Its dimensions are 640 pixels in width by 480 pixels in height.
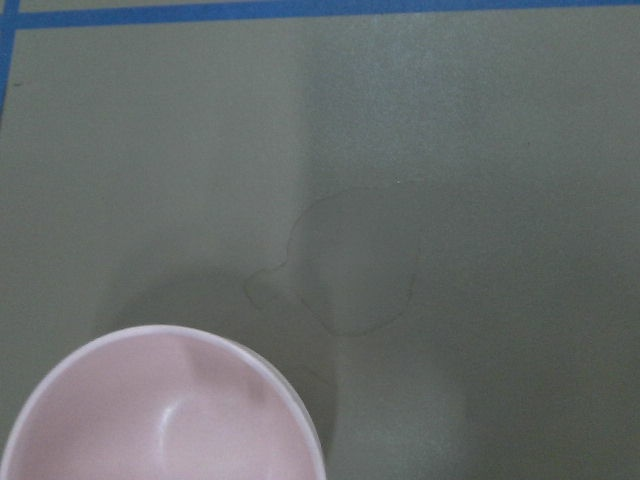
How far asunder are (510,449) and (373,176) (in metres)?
0.138

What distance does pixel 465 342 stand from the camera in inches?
8.28

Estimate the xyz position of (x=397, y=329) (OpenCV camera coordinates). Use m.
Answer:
(0.036, 0.043, 0.215)

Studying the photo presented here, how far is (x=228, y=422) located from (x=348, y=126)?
5.93 inches

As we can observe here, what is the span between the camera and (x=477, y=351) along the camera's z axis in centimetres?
20.9

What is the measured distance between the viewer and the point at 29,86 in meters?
0.258

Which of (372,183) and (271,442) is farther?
(372,183)

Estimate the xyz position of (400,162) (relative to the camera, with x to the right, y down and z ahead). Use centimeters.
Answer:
(3.9, -3.7, 22.4)

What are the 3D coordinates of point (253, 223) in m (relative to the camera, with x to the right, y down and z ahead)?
(-0.033, -0.007, 0.231)

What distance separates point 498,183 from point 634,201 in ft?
0.193

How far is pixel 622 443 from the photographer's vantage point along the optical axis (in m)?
0.196

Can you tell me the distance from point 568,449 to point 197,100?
0.794 ft

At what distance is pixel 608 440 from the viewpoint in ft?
0.646

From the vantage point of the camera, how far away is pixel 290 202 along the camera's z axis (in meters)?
0.230

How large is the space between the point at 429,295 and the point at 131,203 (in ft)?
0.520

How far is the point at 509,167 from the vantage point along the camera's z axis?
8.49 inches

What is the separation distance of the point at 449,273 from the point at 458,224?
23mm

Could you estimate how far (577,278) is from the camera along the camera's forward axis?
0.206 metres

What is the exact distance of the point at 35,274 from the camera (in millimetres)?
244
